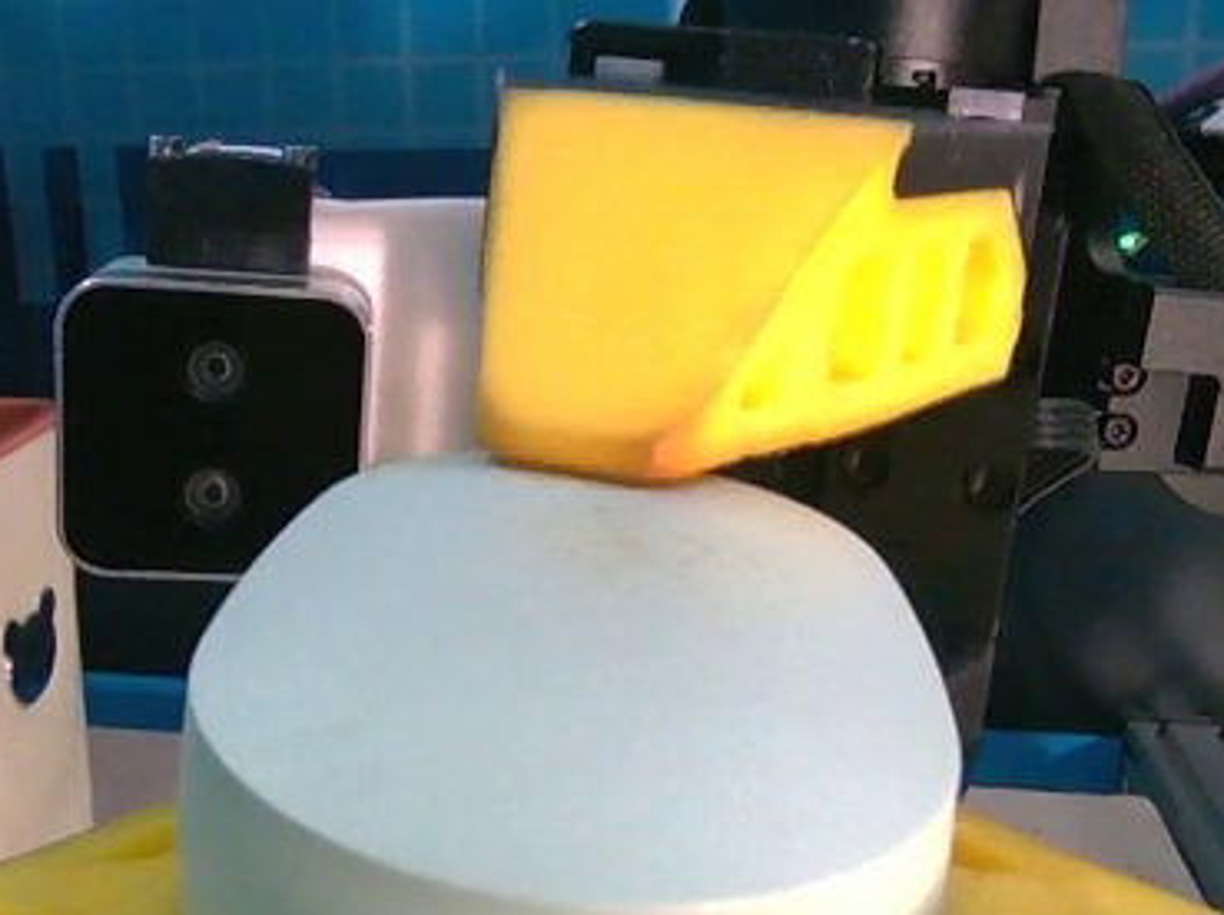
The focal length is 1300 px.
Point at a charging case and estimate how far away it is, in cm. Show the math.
Location: (568, 770)
Endpoints: (180, 823), (950, 823)
Size in pixels = 950 − 180 = 770 px
Physical size ≈ 3.5 cm
Depth = focal length × physical size ÷ size in pixels = 1300 × 3.5 ÷ 770 = 5.9 cm
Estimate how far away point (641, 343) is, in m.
0.089
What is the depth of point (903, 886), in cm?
5.7
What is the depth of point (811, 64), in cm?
15.5
